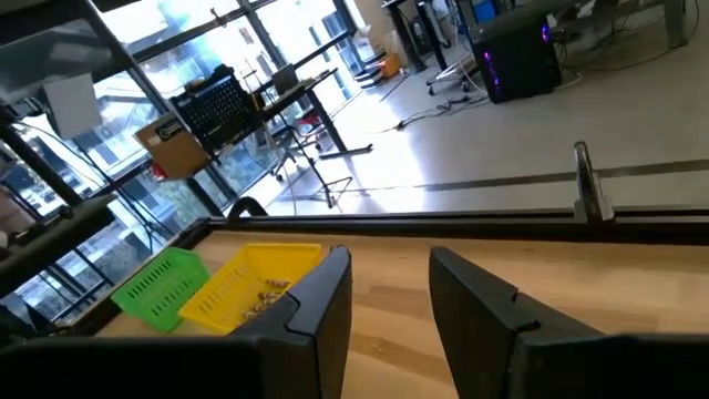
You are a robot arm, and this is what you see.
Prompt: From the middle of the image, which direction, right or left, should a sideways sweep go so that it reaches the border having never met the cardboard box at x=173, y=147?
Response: right

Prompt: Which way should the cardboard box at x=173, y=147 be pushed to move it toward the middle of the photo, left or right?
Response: right

